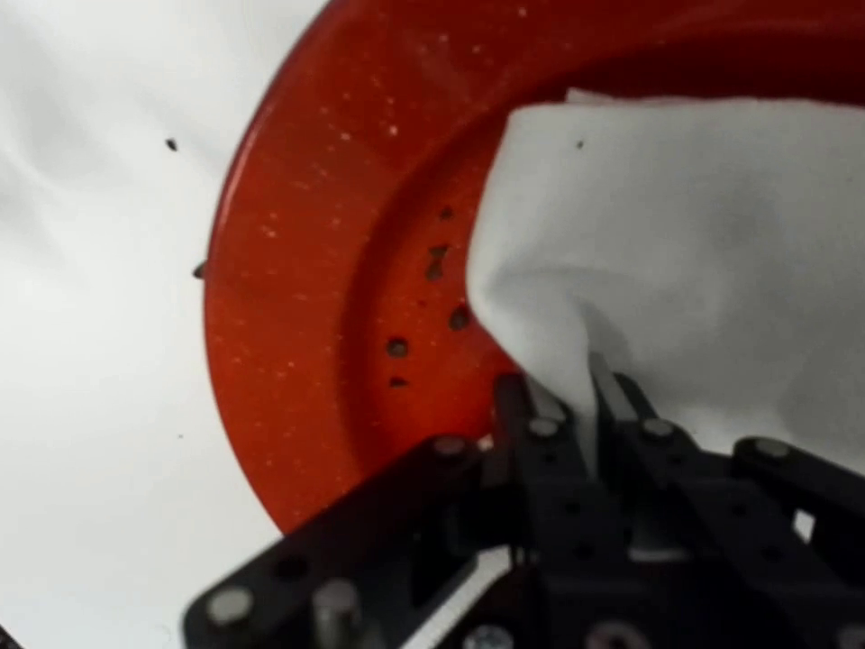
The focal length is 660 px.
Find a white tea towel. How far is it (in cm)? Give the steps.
Location: (754, 244)
Edge pixels: (734, 439), (784, 101)
Apparent size = sqrt((784 - 734)**2 + (439 - 101)**2) = 342 px
Actual size ~ 8.1 cm
Depth = focal length * actual size / apparent size = 660 * 8.1 / 342 = 15.6 cm
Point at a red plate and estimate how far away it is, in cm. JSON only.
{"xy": [353, 187], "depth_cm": 14.4}
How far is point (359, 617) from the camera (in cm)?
8.9
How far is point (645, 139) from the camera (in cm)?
13.9
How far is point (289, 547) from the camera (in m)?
0.096
